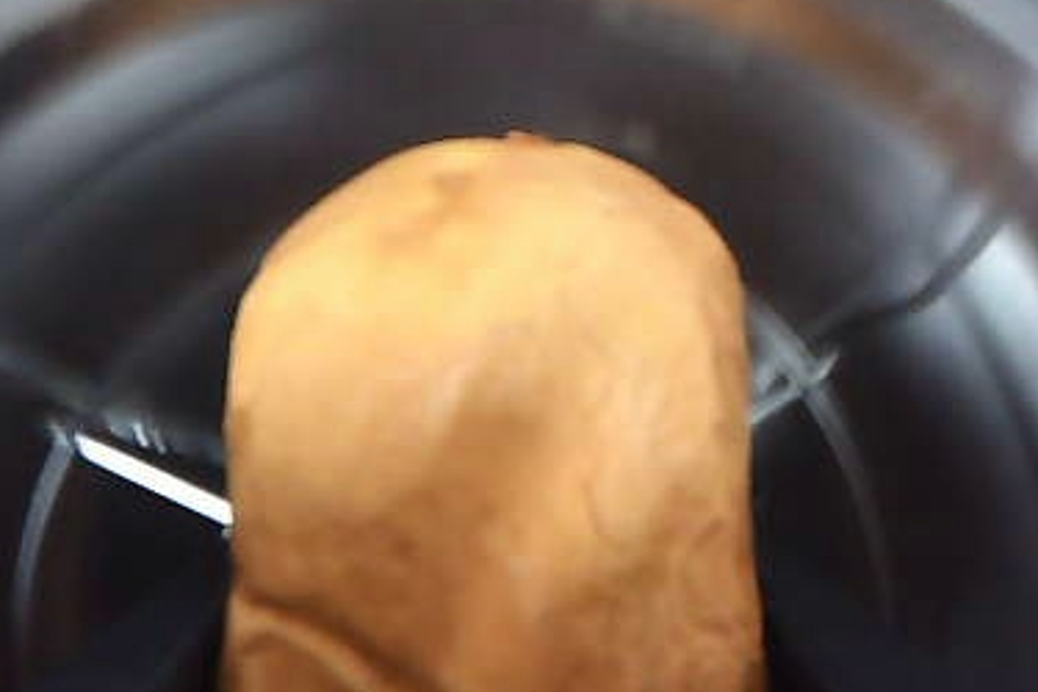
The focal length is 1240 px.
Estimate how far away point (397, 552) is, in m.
0.085
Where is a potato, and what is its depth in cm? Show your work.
Pixel: (494, 491)
Endpoints: (233, 532), (751, 532)
Size in pixels = 751 - 233 = 518 px
True size: about 3.8 cm
Distance = focal length * true size / size in pixels = 1240 * 3.8 / 518 = 9.1 cm
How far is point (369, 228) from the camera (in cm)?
9.7
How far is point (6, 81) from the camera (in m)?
0.123
